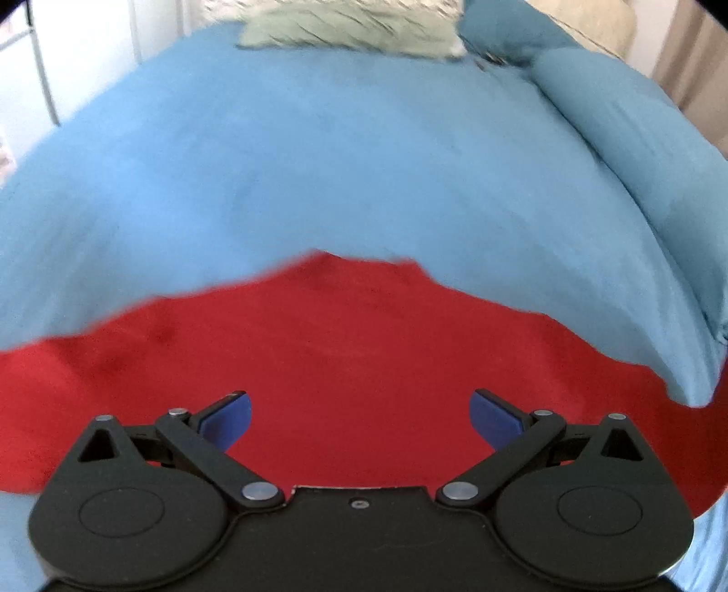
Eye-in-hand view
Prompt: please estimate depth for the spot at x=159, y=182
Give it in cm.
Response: around 40 centimeters

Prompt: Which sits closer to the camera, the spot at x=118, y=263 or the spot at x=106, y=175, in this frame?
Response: the spot at x=118, y=263

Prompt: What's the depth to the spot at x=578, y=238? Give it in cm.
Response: around 36 centimeters

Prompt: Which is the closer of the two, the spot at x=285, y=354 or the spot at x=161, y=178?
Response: the spot at x=285, y=354

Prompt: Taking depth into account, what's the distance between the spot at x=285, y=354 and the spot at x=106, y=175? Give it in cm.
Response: around 47 centimeters

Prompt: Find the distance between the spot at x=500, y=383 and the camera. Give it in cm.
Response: around 24 centimeters

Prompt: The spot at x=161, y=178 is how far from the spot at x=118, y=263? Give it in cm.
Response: around 16 centimeters

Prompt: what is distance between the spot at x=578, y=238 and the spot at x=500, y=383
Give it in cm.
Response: around 26 centimeters

